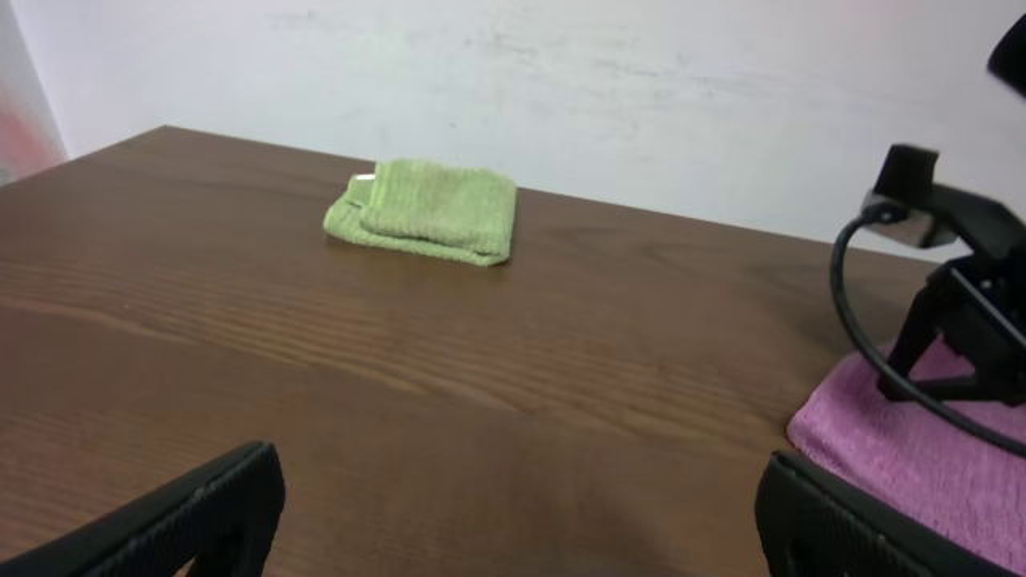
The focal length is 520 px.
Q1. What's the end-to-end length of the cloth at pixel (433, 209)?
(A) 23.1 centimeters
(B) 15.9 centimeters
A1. B

